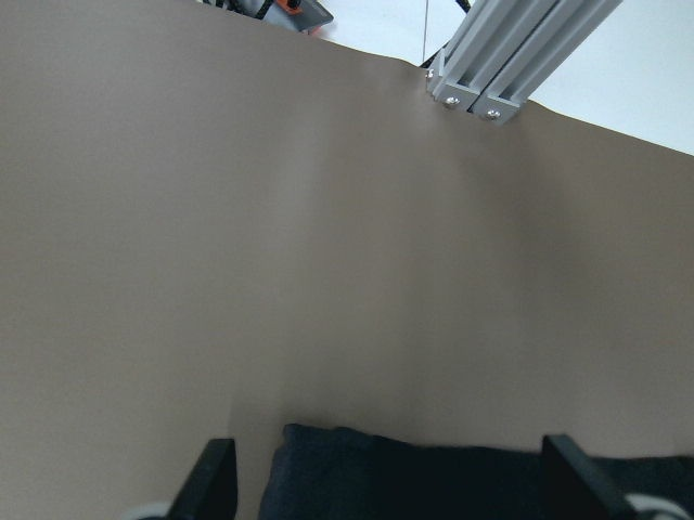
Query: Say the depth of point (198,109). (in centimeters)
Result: 32.0 cm.
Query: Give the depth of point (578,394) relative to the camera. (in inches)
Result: 12.5 in.
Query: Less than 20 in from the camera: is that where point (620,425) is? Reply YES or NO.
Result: YES.
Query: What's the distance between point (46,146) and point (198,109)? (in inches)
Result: 3.5 in.
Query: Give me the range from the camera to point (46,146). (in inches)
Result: 11.2 in.
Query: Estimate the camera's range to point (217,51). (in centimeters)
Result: 33.9 cm.
